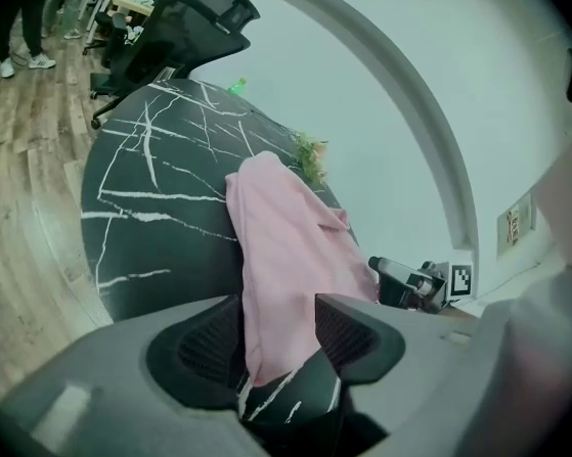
- What's the z-distance of the point at (208,125) from the camera?
A: 32.5 centimeters
B: 18.9 centimeters
- B
- need distance the point at (323,123) to the point at (371,243)
A: 155.4 centimeters
B: 90.5 centimeters
C: 266.9 centimeters
D: 458.3 centimeters
- B
- Next, the distance between the point at (206,312) and the point at (233,201).
A: 18.1 centimeters
B: 10.3 centimeters
- B
- Work out how far the point at (159,173) is from the camera's viewpoint.
A: 17.4 centimeters
B: 10.4 centimeters
- B
- Which would the camera see as farther away: the point at (206,312) or the point at (370,245)?
A: the point at (370,245)
B: the point at (206,312)
- A
- How far do you reckon the point at (208,125) is from the point at (159,173)?
A: 13.9 centimeters
B: 51.7 centimeters
C: 33.4 centimeters
D: 21.6 centimeters
- A
- I'm trying to figure out if the point at (371,243) or the point at (323,123) is closer to the camera. Which?
A: the point at (323,123)
B: the point at (371,243)
- A
- Camera-to-point at (233,201) range?
A: 28.9 centimeters
B: 14.8 centimeters
- B
